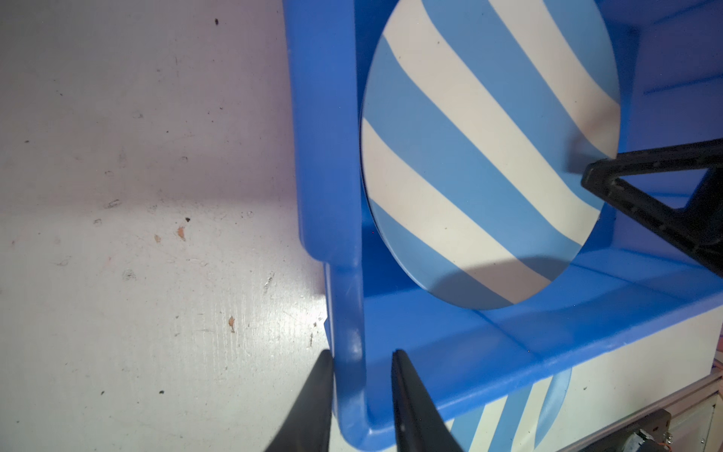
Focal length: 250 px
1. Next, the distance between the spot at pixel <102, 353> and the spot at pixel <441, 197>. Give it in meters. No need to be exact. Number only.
0.21
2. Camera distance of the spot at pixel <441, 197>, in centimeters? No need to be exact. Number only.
14
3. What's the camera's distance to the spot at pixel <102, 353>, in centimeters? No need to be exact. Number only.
15
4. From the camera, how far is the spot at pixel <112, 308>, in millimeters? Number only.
146
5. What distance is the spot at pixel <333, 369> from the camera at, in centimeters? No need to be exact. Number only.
9
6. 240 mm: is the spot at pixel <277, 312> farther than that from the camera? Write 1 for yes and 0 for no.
0
